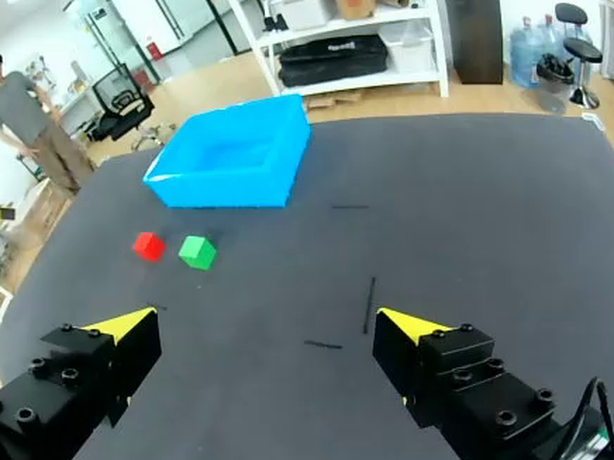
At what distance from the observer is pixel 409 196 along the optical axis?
0.333 metres

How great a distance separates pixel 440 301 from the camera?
0.250 m

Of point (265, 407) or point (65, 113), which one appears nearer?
point (265, 407)

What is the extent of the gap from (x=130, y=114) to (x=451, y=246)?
2.456m

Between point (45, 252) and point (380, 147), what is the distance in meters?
0.781

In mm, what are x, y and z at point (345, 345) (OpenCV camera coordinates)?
(36, 105, 255)

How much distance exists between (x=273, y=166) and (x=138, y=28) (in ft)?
14.352

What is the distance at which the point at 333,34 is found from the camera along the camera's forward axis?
177.0 centimetres

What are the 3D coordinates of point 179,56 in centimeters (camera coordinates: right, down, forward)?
(-172.6, -240.3, 335.5)

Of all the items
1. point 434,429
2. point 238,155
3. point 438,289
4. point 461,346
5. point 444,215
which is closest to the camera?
point 461,346

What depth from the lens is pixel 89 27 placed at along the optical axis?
2736 mm

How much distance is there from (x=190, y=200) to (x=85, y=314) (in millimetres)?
263

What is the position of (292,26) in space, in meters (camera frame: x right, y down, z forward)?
(-0.057, -1.150, 1.400)

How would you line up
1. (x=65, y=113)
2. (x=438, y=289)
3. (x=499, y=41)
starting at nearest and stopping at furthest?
(x=438, y=289) < (x=499, y=41) < (x=65, y=113)

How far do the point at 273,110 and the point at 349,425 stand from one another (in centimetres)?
42.6

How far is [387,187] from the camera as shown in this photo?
35.1 centimetres

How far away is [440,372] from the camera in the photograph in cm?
6.9

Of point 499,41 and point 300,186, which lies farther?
point 499,41

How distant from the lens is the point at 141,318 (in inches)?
3.65

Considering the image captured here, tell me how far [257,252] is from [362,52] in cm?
169.6

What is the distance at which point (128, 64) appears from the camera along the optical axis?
10.835 feet

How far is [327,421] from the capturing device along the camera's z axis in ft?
0.707

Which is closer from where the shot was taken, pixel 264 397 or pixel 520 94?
pixel 264 397
